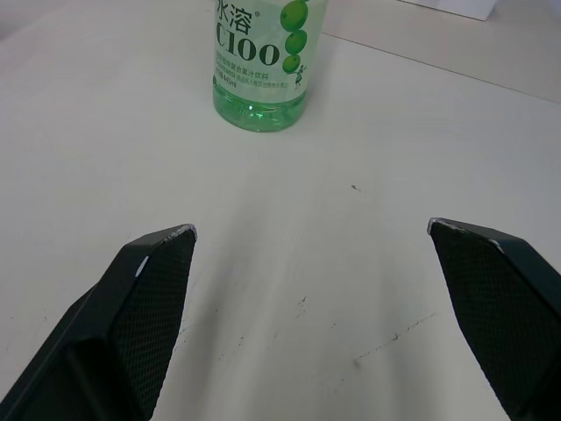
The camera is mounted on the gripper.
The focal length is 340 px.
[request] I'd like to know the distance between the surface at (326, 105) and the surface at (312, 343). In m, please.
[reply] 0.171
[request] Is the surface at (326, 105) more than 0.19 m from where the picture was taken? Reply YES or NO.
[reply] YES
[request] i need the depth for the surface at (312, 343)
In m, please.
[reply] 0.147
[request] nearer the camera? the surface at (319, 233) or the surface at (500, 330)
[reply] surface at (500, 330)
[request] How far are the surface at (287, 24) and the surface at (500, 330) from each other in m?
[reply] 0.161
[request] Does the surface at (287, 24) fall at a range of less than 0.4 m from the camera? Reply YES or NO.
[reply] YES
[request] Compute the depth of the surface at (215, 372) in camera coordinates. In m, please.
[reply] 0.133
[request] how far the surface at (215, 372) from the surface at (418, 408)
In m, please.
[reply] 0.082
